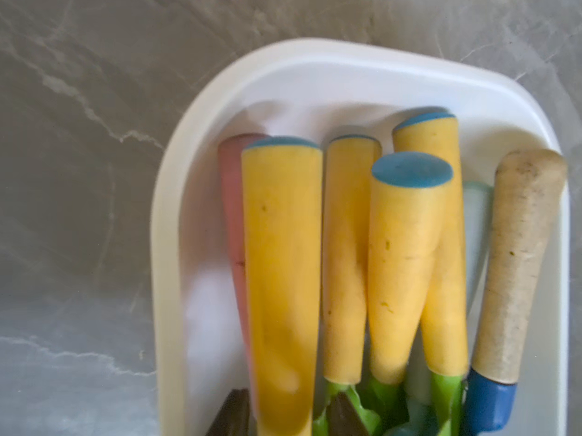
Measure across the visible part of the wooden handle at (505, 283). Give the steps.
Physical span ≈ 8.8 cm
Edge pixels: (483, 375), (537, 150)
Span in the image = √((537 − 483)² + (375 − 150)²) = 231 px
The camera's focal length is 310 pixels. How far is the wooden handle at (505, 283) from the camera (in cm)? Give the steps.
Depth = focal length × physical span / span in the image = 310 × 8.8 / 231 = 11.8 cm
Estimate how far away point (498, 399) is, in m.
0.129
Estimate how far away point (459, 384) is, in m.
0.131
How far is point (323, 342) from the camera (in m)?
0.135
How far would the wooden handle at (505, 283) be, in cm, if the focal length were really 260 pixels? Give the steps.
Depth = focal length × physical span / span in the image = 260 × 8.8 / 231 = 9.9 cm
